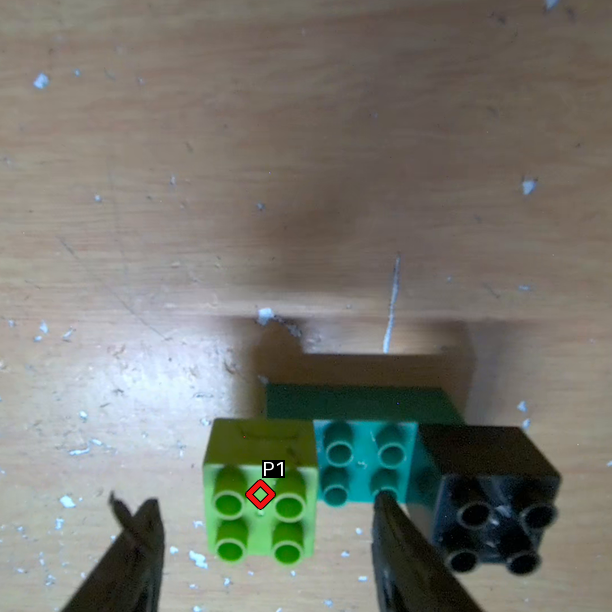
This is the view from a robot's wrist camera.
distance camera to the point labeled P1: 3.8 inches.
